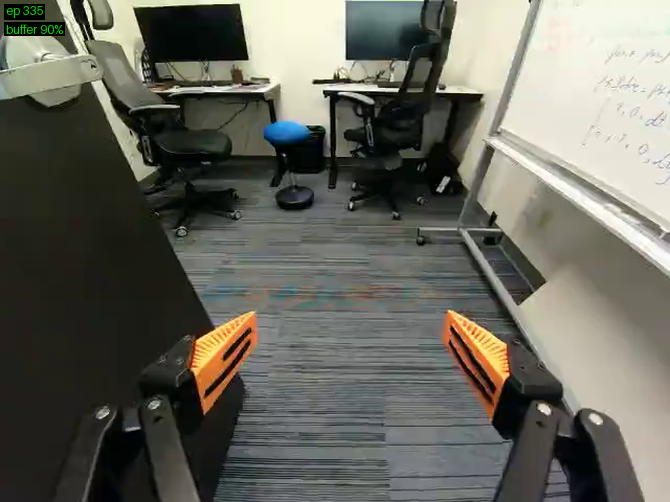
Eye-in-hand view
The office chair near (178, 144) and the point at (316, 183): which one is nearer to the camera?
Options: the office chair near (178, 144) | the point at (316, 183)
the office chair near (178, 144)
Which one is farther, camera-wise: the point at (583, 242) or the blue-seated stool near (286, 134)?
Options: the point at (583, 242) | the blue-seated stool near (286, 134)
the blue-seated stool near (286, 134)
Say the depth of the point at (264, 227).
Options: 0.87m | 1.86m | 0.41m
1.86m
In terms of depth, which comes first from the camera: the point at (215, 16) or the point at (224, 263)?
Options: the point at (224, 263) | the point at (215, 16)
the point at (224, 263)
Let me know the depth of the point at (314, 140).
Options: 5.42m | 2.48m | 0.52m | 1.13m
2.48m
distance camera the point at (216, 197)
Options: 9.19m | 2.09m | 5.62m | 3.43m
2.09m
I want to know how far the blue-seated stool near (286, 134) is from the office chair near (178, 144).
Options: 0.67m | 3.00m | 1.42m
0.67m
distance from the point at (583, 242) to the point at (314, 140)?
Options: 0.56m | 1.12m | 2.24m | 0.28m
2.24m
